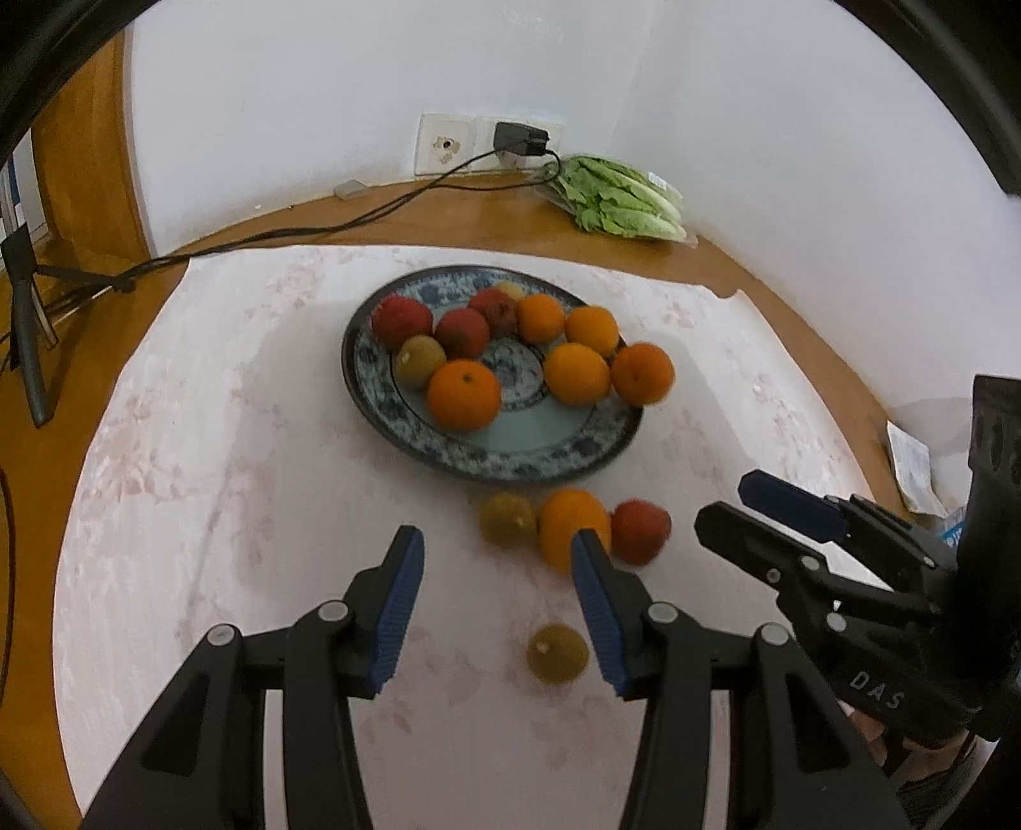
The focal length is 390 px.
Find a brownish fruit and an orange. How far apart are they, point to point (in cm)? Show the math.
Brownish fruit: pixel (639, 525), depth ~ 16.1 cm
Orange: pixel (462, 399), depth ~ 17.6 cm
Difference across the image ~ 9.6 cm
Depth difference = 17.6 - 16.1 = 1.5 cm
Total distance = sqrt(difference across the image**2 + depth difference**2) = sqrt(9.6**2 + 1.5**2) = 9.7 cm
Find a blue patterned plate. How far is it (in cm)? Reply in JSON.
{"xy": [540, 439], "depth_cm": 20.2}
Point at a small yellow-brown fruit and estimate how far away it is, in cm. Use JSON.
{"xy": [558, 652], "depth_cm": 12.8}
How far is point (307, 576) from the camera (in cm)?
14.1
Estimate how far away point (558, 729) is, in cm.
12.4
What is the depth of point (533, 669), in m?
0.127
